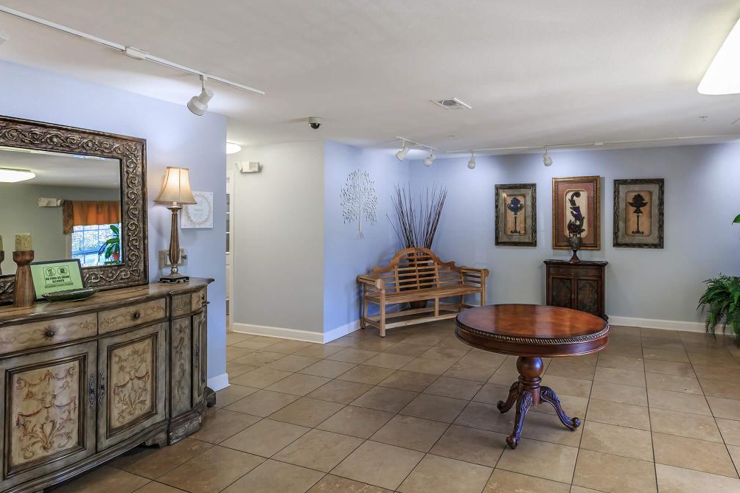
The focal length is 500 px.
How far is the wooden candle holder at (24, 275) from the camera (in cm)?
260.2
